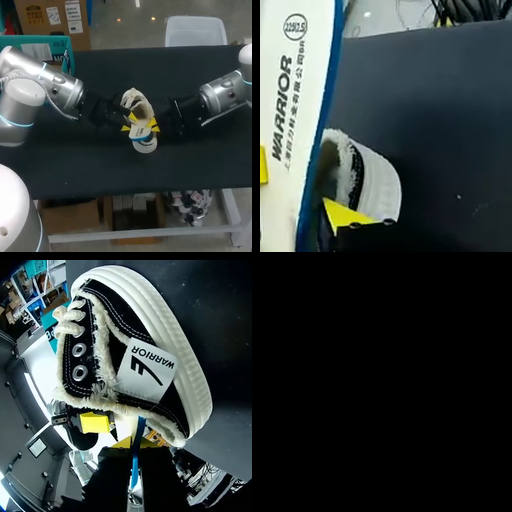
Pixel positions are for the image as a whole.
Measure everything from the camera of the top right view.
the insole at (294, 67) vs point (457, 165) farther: Point (457, 165)
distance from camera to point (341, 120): 23 centimetres
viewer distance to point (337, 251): 8 centimetres
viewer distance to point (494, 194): 14 centimetres
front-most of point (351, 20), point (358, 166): Point (358, 166)
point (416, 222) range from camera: 16 centimetres
